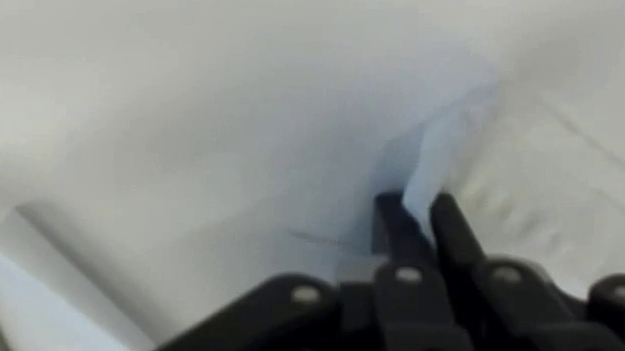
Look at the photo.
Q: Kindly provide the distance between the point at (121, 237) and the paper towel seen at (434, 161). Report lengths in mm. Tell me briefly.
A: That's roughly 73 mm.
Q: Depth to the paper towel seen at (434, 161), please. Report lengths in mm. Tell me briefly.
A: It's roughly 165 mm from the lens.
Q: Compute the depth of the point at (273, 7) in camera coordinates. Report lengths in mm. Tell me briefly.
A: Somewhere near 153 mm.
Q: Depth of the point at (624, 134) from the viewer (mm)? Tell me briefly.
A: The camera is 168 mm from the point at (624, 134).
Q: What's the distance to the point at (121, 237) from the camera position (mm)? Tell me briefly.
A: Approximately 166 mm.
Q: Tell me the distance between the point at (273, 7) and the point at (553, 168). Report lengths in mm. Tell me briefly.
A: Around 73 mm, point to point.
